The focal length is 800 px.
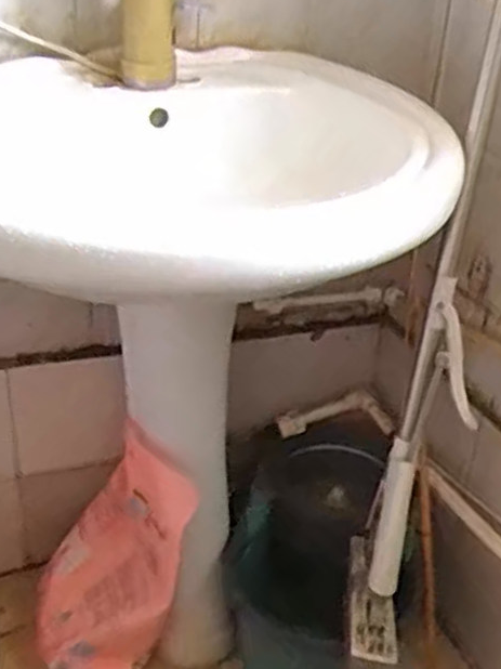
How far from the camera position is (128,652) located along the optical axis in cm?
106.7

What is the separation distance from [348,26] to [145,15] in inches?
13.32

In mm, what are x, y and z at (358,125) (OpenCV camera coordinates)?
(123, -237, 911)

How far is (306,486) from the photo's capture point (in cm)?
130.8

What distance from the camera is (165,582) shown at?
1.00 metres

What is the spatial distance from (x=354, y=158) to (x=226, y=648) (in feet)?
2.37

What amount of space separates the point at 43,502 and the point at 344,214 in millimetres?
779

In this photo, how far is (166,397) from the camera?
1008mm

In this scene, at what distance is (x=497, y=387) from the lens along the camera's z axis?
1063mm

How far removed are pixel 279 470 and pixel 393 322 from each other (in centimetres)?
30.5

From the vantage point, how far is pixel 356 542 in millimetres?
1118

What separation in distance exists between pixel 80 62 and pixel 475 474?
29.08 inches

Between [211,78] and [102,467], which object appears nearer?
[211,78]

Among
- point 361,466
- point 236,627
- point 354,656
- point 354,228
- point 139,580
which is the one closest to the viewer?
point 354,228

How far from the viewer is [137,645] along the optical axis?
1.06m

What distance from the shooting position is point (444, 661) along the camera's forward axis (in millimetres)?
1097

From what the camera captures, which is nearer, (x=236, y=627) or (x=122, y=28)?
(x=122, y=28)

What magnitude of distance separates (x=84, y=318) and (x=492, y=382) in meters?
0.56

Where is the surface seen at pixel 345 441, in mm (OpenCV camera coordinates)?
(153, 171, 1285)

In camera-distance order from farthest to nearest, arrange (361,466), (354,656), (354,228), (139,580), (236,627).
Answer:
(361,466), (236,627), (139,580), (354,656), (354,228)

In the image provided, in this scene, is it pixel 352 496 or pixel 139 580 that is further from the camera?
pixel 352 496

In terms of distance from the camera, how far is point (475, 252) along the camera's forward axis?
105.9 cm

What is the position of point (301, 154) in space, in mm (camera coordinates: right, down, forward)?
(57, -203, 906)
